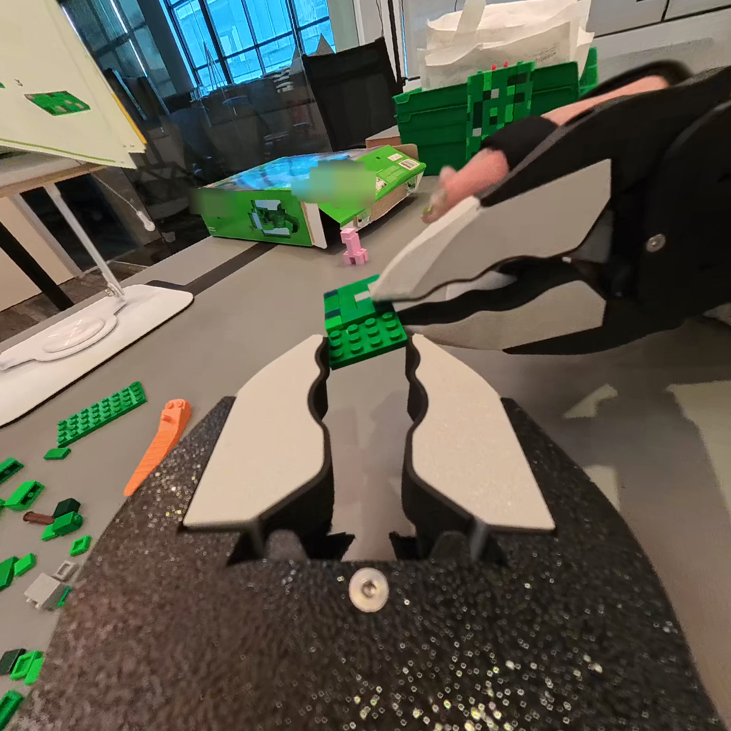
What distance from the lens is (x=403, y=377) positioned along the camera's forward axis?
23.7cm

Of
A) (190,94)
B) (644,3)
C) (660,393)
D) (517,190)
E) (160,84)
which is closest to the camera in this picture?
(517,190)

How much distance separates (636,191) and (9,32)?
0.482 metres

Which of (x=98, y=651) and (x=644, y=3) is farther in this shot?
(x=644, y=3)

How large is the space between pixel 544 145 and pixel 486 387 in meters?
0.080

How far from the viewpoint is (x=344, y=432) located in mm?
210

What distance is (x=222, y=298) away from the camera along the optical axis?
0.393m

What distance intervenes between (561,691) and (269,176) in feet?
1.949

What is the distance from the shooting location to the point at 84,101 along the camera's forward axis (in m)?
0.311

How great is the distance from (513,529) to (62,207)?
1.602ft

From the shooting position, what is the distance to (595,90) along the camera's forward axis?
140mm

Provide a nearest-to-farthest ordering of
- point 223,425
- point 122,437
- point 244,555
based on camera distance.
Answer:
point 244,555 < point 223,425 < point 122,437

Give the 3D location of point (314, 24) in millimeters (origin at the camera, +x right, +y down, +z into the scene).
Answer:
(-580, -3807, 3604)

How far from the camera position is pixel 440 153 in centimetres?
58.3

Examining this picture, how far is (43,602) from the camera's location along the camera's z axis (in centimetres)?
15.7

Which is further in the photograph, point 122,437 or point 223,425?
point 122,437

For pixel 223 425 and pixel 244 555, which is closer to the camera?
pixel 244 555

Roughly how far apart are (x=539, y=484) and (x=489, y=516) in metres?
0.015

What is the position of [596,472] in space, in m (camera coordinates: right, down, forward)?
(0.114, 0.053, 0.163)

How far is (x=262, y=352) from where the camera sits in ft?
0.961

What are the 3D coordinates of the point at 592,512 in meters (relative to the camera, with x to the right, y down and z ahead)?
(0.045, 0.029, 0.065)

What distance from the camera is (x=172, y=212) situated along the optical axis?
100.30 inches

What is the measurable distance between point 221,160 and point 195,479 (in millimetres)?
4627
